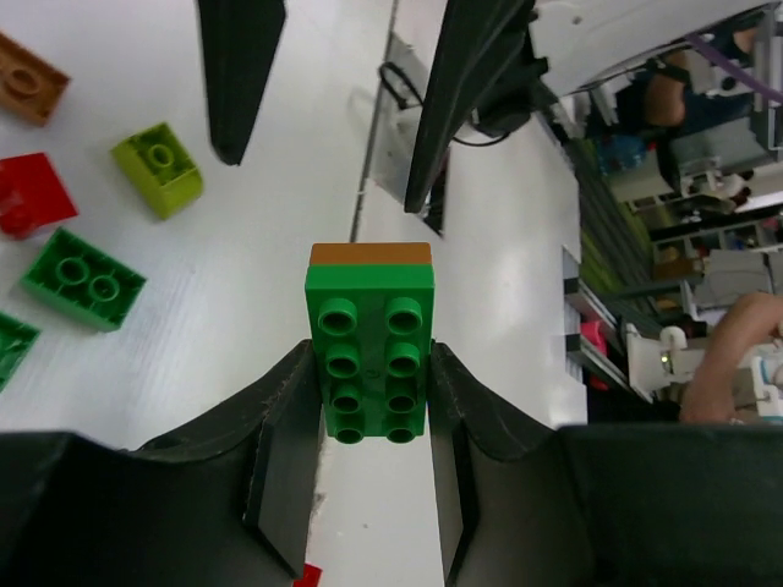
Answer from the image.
Q: The green brick at pixel 372,349 — how wide is it in reality? Measure in cm. Roughly is fine. Just the number.
A: 3
Q: Estimate the distance from the camera to the orange brick at pixel 370,253. Measure in cm. Roughly is fine. Just the number.
A: 13
